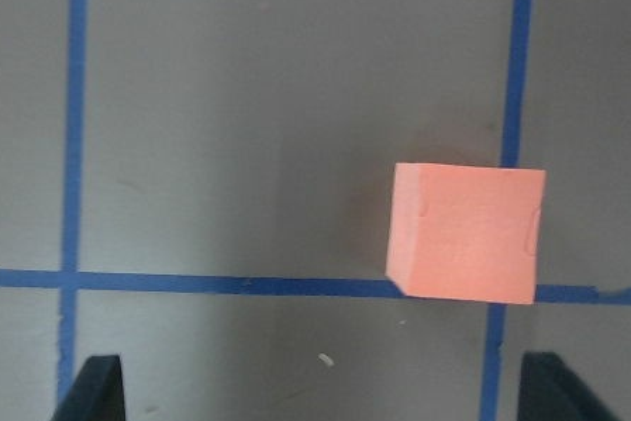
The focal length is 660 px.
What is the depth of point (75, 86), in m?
0.366
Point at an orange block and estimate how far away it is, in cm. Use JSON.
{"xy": [465, 223], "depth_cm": 30.7}
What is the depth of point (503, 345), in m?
0.372
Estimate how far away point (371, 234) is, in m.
0.369
